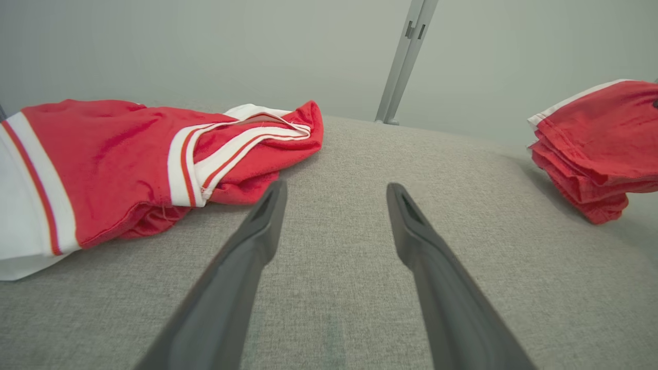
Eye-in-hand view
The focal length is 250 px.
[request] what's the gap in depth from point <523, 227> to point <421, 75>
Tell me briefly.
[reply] About 16.9 inches.
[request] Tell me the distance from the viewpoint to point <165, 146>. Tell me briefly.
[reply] Point <165, 146> sits about 6.9 inches away.
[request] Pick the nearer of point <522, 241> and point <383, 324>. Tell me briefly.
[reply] Point <383, 324>, I think.
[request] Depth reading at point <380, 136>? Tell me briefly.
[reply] About 14.0 inches from the camera.
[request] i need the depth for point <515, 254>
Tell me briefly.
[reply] I'd say 8.4 inches.
